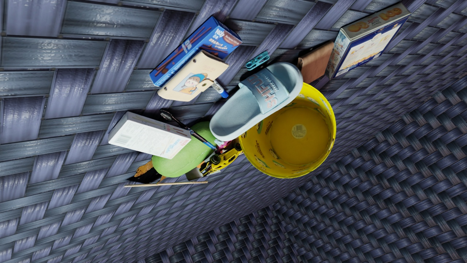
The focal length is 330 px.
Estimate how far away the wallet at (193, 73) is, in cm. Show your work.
Edges: (166, 99), (212, 55)
Actual span: about 11.5 cm
Span in the image = sqrt((212 - 166)^2 + (99 - 55)^2) = 64 px
Distance = focal length * actual span / span in the image = 330 * 11.5 / 64 = 59.3 cm
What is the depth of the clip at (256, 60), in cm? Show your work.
Edges: (246, 68), (268, 53)
Actual span: about 5.7 cm
Span in the image = sqrt((268 - 246)^2 + (68 - 53)^2) = 27 px
Distance = focal length * actual span / span in the image = 330 * 5.7 / 27 = 69.7 cm
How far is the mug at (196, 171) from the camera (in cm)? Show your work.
Edges: (185, 176), (215, 153)
Actual span: about 11.7 cm
Span in the image = sqrt((215 - 185)^2 + (176 - 153)^2) = 38 px
Distance = focal length * actual span / span in the image = 330 * 11.7 / 38 = 101.6 cm
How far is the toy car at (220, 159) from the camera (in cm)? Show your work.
Edges: (200, 174), (240, 146)
Actual span: about 13.0 cm
Span in the image = sqrt((240 - 200)^2 + (174 - 146)^2) = 49 px
Distance = focal length * actual span / span in the image = 330 * 13.0 / 49 = 87.6 cm
